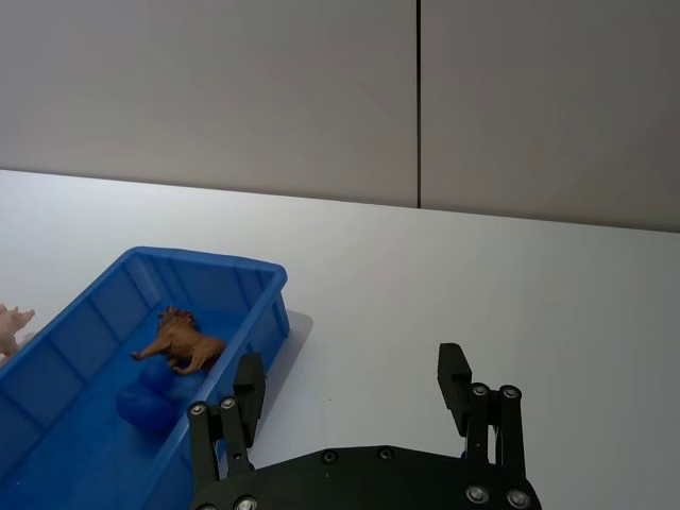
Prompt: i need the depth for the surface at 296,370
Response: about 37.1cm

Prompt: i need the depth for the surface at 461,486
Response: about 10.4cm

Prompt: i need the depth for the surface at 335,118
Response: about 51.8cm

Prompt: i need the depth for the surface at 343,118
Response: about 51.4cm

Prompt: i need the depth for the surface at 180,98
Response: about 58.1cm

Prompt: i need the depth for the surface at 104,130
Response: about 66.2cm

